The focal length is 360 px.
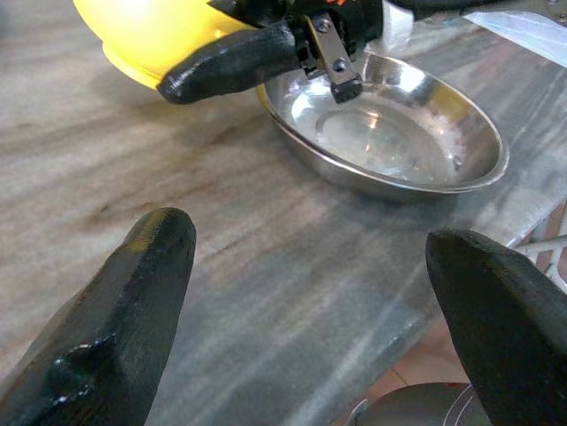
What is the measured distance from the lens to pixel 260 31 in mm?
151

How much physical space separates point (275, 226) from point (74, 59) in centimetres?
17.2

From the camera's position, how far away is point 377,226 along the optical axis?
180 mm

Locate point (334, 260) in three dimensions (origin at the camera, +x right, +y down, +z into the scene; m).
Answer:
(0.022, 0.022, 0.160)

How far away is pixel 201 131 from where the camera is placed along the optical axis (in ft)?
0.656

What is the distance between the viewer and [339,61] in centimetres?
14.7

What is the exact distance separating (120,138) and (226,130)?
0.182ft

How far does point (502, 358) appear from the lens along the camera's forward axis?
6.8 cm

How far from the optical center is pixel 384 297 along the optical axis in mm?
153

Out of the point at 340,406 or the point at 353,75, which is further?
the point at 353,75

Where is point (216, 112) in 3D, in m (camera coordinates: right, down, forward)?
(-0.041, -0.059, 0.215)

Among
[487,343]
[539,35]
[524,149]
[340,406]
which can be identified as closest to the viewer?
[487,343]

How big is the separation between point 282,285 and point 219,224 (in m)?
0.039

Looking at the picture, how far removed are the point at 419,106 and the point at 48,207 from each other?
0.238 m

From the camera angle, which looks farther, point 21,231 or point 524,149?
point 524,149

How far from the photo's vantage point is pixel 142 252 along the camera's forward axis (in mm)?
73

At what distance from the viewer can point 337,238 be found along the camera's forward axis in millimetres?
169

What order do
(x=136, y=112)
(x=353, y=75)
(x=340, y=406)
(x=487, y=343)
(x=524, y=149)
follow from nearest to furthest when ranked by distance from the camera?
(x=487, y=343) → (x=340, y=406) → (x=353, y=75) → (x=136, y=112) → (x=524, y=149)

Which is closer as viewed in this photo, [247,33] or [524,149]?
[247,33]

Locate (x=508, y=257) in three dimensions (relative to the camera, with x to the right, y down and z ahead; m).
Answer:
(0.048, 0.010, 0.077)

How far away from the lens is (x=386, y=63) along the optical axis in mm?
261

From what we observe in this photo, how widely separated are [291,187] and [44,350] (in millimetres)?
140
